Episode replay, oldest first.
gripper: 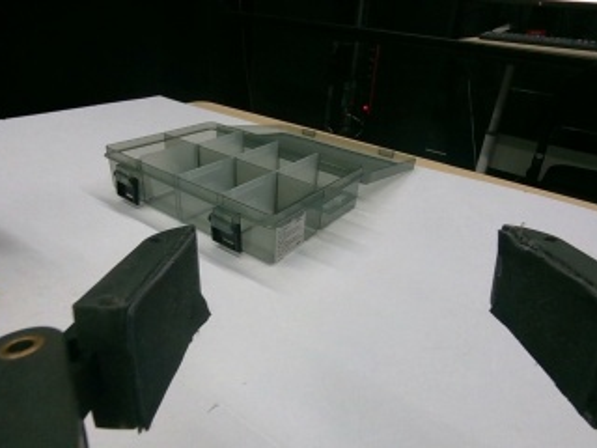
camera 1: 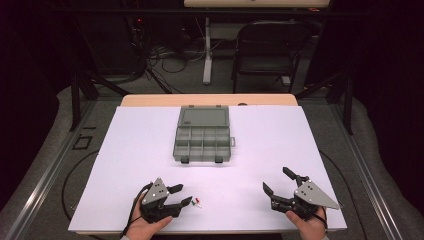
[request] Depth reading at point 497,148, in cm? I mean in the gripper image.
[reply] 144.6 cm.
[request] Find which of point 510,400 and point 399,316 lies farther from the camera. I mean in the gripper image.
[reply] The more distant is point 399,316.
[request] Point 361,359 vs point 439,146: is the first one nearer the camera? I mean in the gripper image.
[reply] Yes.
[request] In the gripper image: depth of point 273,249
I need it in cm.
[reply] 28.2 cm.
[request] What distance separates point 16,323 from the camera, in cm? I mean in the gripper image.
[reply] It's about 22.5 cm away.
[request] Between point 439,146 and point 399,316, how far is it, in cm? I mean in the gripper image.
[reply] Roughly 163.9 cm.
